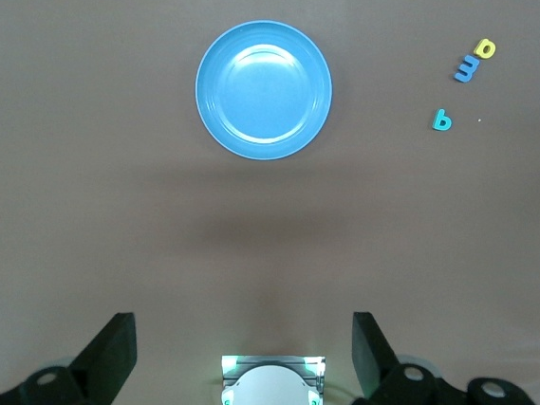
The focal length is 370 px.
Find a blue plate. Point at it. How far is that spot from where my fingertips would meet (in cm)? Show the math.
Where the fingertips would meet: pixel (245, 320), depth ≈ 16.4 cm
Blue plate: pixel (262, 78), depth ≈ 54.4 cm
Ahead = object depth - fingertip depth = 54.4 - 16.4 = 38.0 cm
Right of the fingertips ≈ 0.1 cm
Down from the fingertips ≈ -21.5 cm
Total distance = √(ahead² + right² + down²) = √(38.0² + 0.1² + (-21.5)²) = 43.7 cm
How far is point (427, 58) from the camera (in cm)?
54.5
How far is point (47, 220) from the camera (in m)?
0.606
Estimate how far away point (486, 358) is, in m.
0.688
